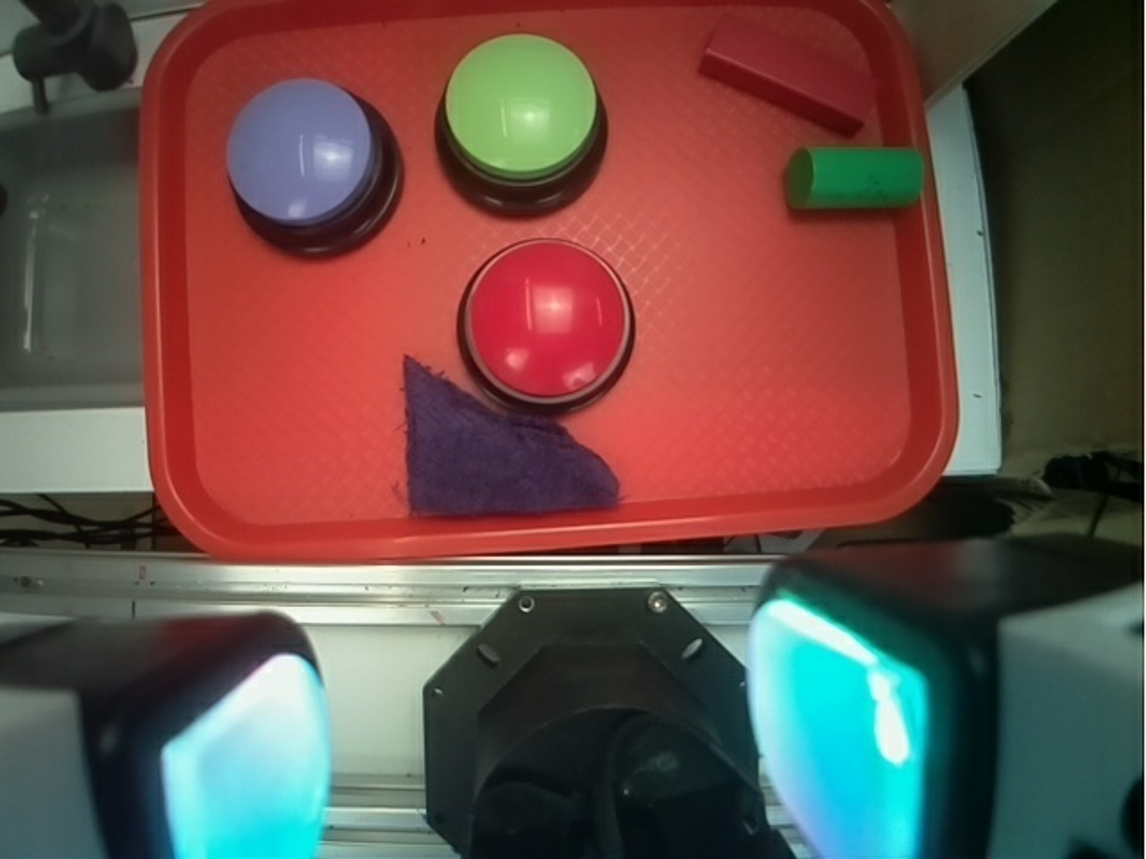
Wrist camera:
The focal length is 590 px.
Compared with the spot now at the image centre, does the red block near (749, 58) slip out of the picture earlier or later when the camera turns right?
A: earlier
B: later
B
Suppose the green button near (520, 93) and the red block near (749, 58) swapped positions. From the camera's view, which side of the green button near (520, 93) would the red block near (749, 58) sit on, left or right?
A: right
B: left
B
Which is safer from a crop that removes the bottom part of the photo, the red block near (749, 58) or the red button near (547, 312)?
A: the red block
B: the red button
A
If the photo were rotated 180 degrees, which side would the red tray near (781, 401) end up on, left or right?
A: left
B: right
A
After applying np.flipud to the image, which would appear lower, the green button near (520, 93) or the red button near (547, 312)?
A: the red button
B: the green button
B
